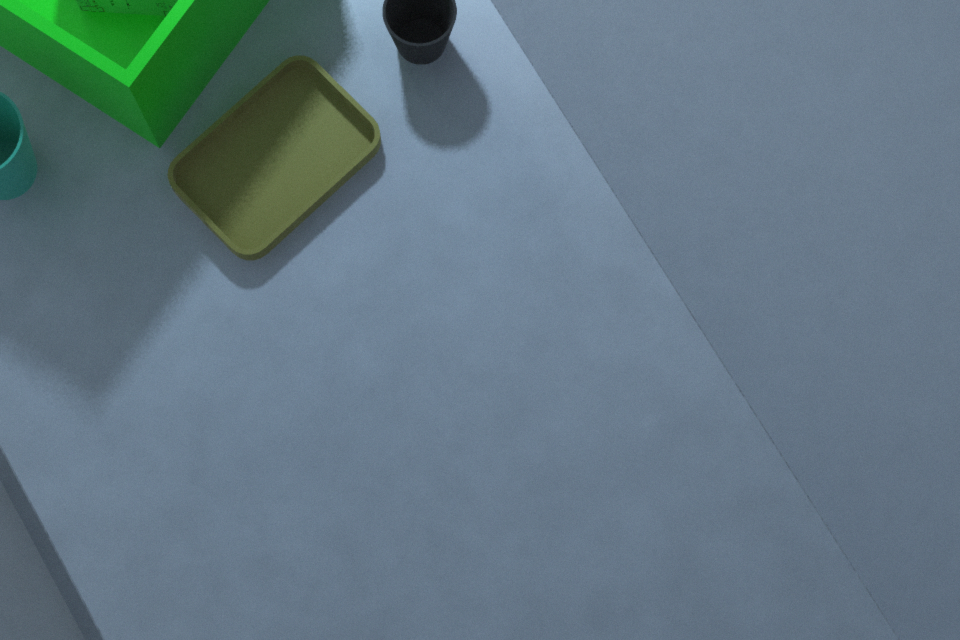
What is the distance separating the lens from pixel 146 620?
165.1 centimetres

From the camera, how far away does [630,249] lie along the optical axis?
1.74 metres

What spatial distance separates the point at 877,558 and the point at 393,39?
4.211 feet

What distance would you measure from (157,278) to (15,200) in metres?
0.17

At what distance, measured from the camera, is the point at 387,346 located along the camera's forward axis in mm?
1716

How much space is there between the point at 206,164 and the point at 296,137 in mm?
94

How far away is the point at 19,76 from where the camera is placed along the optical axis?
177.7cm

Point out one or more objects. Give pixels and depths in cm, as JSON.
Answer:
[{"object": "tray", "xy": [274, 157], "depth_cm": 175.7}]

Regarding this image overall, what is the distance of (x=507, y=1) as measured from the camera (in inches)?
110.96

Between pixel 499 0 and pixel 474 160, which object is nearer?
pixel 474 160

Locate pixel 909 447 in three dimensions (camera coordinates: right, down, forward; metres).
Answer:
(0.653, 0.194, 2.655)

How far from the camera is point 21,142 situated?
5.386 feet

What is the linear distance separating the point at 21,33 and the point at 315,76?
0.962 feet

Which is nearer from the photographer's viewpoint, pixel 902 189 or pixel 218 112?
pixel 218 112

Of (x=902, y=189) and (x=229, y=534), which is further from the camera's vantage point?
(x=902, y=189)

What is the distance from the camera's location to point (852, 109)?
9.127 ft

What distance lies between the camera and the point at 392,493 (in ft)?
5.52

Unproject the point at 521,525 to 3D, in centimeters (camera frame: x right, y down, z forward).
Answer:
(4.0, 19.7, 167.6)
